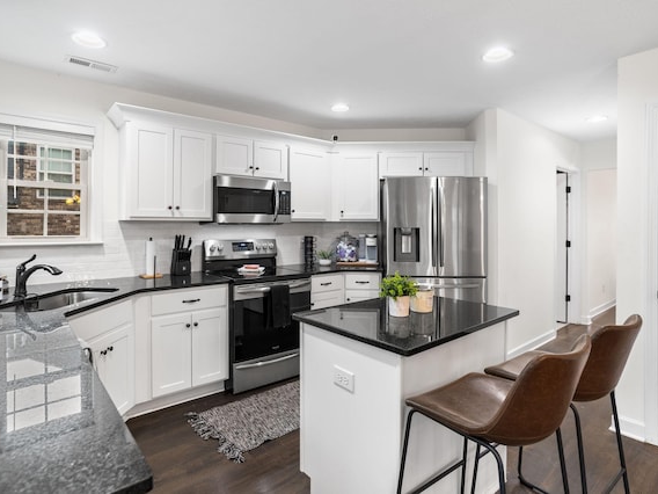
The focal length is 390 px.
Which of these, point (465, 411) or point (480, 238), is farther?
point (480, 238)

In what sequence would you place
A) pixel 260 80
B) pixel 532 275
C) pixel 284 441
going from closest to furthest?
pixel 284 441, pixel 260 80, pixel 532 275

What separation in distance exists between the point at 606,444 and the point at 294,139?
3520 mm

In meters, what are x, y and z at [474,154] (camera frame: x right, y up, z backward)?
(1.57, 1.00, -4.30)

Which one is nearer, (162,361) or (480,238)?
(162,361)

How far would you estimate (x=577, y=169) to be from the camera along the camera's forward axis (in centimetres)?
542

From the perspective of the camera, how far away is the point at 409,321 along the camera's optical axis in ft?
6.21

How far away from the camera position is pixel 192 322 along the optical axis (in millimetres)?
3043

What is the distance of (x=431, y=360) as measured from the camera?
1.72m

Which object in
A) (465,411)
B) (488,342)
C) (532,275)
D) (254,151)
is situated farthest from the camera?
(532,275)

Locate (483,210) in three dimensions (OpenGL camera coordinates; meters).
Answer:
(1.52, 0.36, -3.92)

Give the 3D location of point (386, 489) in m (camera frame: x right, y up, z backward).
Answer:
(0.23, -0.99, -1.61)

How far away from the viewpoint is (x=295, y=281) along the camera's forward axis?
3617 mm

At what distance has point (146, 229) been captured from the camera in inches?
135

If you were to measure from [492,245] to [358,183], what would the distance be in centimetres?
153

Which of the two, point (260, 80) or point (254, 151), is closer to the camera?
point (260, 80)

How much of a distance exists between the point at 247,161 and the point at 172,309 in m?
1.54

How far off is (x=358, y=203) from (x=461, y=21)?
227 cm

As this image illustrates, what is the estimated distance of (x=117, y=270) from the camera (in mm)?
3272

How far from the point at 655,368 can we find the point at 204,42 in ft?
11.8

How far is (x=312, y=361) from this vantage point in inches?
77.0

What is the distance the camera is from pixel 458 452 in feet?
6.19

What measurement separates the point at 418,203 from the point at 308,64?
5.59 feet
